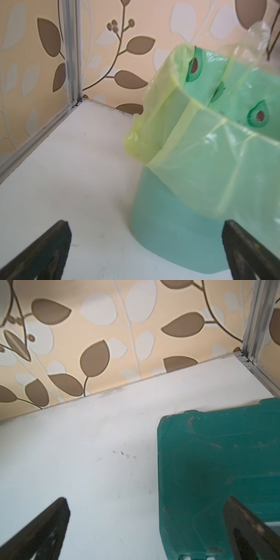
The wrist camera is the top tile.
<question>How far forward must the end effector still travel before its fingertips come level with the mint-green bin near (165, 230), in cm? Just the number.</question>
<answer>7.3</answer>
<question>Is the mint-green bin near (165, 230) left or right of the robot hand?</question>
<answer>right</answer>
